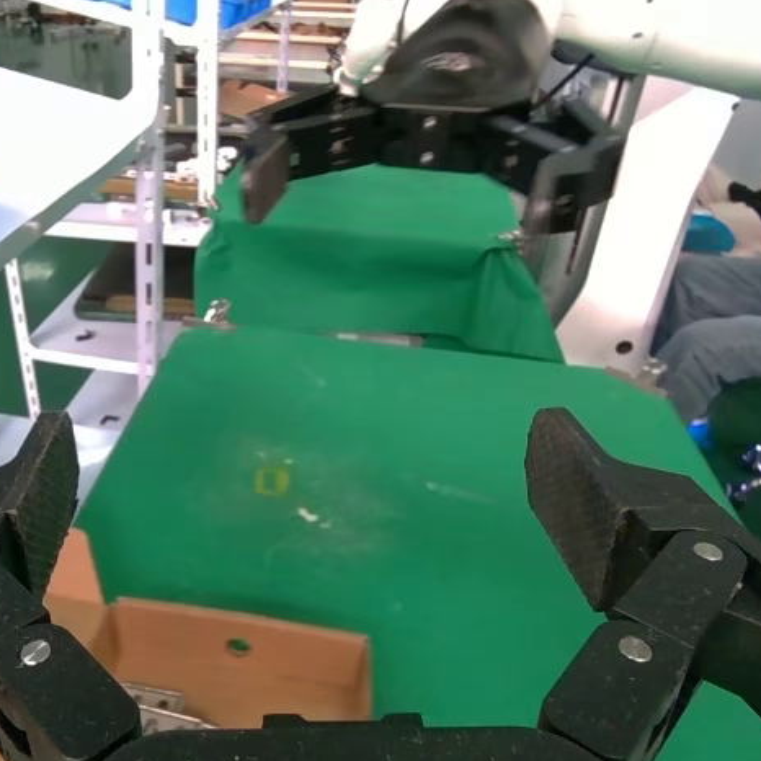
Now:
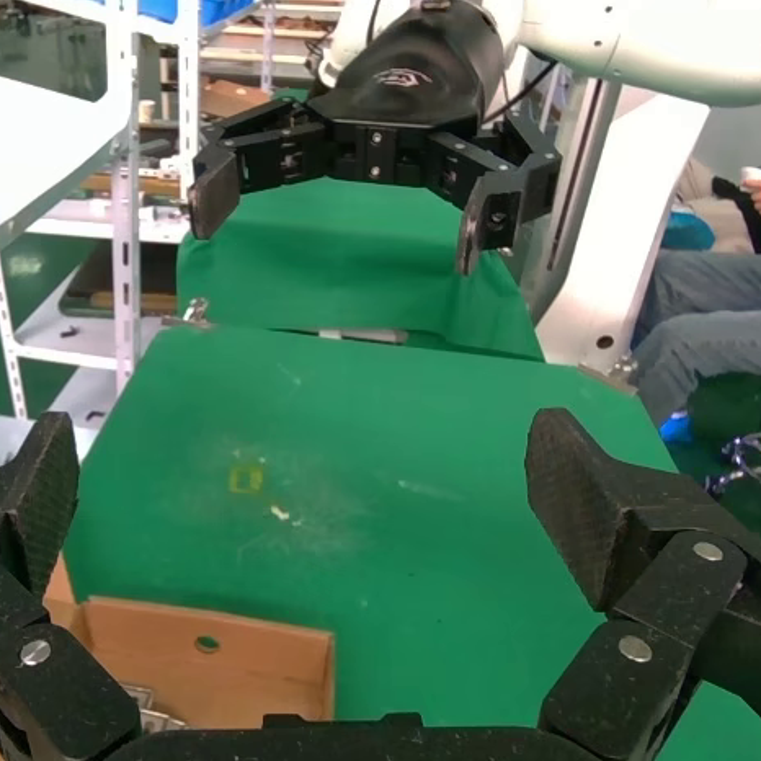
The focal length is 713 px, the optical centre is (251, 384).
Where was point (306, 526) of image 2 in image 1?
[334, 528]
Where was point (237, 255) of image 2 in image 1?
[257, 258]
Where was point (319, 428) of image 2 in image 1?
[344, 430]
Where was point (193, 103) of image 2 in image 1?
[212, 106]
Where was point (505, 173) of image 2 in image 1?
[570, 155]
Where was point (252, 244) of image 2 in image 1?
[272, 247]
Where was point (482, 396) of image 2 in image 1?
[509, 398]
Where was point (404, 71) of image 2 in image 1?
[456, 54]
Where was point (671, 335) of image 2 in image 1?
[693, 340]
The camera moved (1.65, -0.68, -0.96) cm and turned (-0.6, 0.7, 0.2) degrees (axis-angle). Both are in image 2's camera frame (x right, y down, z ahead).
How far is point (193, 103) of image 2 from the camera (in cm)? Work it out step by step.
Match in image 1: (212, 106)
Lens distortion: small
Without the rotation = (212, 106) rotated by (0.6, -0.7, -0.2) degrees = (202, 97)
Parallax in x = 202 − 193 = 9 px, too small to triangulate
Depth ≈ 135.4 cm
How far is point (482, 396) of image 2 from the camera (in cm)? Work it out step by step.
Match in image 1: (509, 398)
Lens distortion: small
Without the rotation = (509, 398) rotated by (0.6, -0.7, -0.2) degrees = (499, 390)
Parallax in x = 499 − 482 = 17 px
Pixels from centre = 499 − 251 = 248 px
Depth = (focal length × move right − pixels from centre × move ahead) / parallax = (713 × 1.65 − 248 × (-0.96)) / 17 = (1176.45 − (-238.08)) / 17 = 1414.53 / 17 = 83.2 cm
